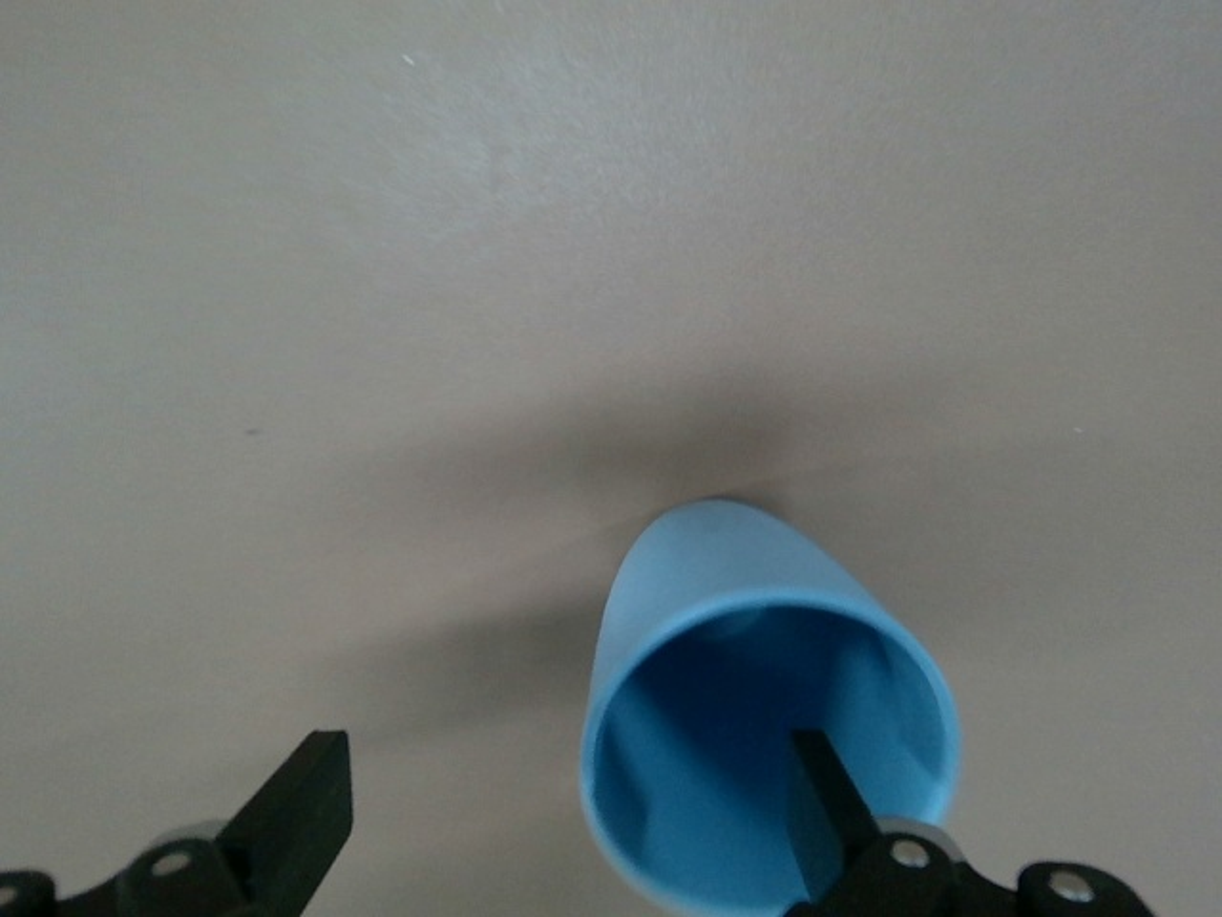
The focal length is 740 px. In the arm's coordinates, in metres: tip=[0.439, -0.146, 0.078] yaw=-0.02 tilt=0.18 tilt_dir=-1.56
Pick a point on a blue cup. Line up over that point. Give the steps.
Blue cup: at (739, 640)
Going straight down, the gripper lands at: (584, 584)
Gap right in the picture ≈ 0.051 m
Gap up in the picture ≈ -0.020 m
Picture right, in the arm's axes = (cos(yaw), sin(yaw)) = (cos(-0.02), sin(-0.02)) = (1.000, -0.020)
Picture up, in the arm's axes = (-sin(yaw), cos(yaw)) = (0.020, 1.000)
Move = gap right · picture right + gap up · picture up = 0.051 · (1.000, -0.020) + (-0.020) · (0.020, 1.000) = (0.051, -0.021) m
Target = tip + move = (0.439, -0.146) + (0.051, -0.021) = (0.490, -0.167) m
Distance to move = √(0.051² + (-0.021)²) = 0.055 m
Already lined up (within 0.02 m)? 0.055 ≥ 0.02, so no
